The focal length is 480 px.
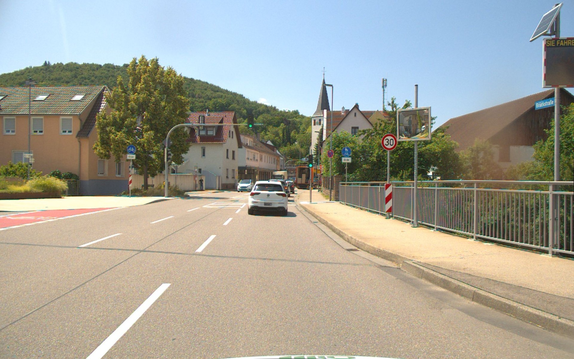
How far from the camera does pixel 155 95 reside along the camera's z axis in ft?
123

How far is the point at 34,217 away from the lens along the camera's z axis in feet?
55.6

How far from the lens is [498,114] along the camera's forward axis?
163ft

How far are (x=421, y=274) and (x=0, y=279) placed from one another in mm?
6389

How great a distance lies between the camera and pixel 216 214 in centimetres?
1998

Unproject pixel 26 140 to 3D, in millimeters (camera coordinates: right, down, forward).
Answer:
(-23186, -2982, 42243)

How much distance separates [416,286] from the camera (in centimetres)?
687

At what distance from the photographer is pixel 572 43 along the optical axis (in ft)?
28.3

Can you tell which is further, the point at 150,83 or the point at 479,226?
the point at 150,83

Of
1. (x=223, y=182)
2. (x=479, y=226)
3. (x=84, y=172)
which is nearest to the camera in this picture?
(x=479, y=226)

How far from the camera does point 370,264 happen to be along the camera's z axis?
8.72 m

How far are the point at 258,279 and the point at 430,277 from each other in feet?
8.65

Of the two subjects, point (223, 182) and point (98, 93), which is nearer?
point (98, 93)

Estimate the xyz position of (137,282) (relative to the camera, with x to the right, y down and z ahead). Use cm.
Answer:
(-224, 146, 703)

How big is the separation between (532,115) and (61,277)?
4540cm

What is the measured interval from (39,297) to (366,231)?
878 cm

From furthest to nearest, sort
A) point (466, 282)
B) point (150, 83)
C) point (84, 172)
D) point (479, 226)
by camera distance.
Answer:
point (84, 172) > point (150, 83) > point (479, 226) > point (466, 282)

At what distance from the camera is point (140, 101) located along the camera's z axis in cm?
3844

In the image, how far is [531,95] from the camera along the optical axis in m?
48.6

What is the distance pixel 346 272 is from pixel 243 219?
10.7 m

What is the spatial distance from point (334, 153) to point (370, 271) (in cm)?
2772

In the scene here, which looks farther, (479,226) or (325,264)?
(479,226)

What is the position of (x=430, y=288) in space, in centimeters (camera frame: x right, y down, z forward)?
(197, 151, 682)
